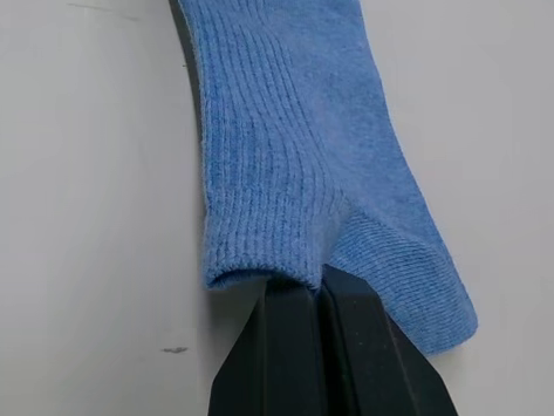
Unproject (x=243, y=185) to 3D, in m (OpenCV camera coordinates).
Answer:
(-0.008, -0.005, 0.104)

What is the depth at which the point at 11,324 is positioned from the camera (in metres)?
0.09

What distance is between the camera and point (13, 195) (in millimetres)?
102

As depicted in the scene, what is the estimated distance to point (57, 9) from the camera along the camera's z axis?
12.6cm

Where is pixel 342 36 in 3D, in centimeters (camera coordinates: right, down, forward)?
(2.3, -5.9, 16.1)

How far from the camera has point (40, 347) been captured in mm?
92

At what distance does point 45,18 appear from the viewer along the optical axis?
12.4 centimetres

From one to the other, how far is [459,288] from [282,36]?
0.09 metres

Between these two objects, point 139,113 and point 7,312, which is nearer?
point 7,312

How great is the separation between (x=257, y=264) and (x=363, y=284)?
2.0 cm

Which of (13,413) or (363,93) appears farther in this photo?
(363,93)

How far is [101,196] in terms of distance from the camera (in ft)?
0.36

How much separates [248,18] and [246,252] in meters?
0.09

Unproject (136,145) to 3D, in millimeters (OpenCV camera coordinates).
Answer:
(-36, -16, 117)

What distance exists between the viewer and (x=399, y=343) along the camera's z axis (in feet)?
0.22

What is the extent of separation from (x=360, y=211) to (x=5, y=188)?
8.6 cm

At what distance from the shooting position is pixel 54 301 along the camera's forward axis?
97 millimetres

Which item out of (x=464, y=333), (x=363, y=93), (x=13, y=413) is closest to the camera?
(x=13, y=413)

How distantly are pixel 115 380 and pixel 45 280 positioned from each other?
26 millimetres

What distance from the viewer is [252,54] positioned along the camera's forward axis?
0.438ft

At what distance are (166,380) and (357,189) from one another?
7.0 cm

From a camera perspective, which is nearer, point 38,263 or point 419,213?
point 38,263

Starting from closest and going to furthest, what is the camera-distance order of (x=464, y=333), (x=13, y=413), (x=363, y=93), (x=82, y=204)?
(x=13, y=413) < (x=82, y=204) < (x=464, y=333) < (x=363, y=93)
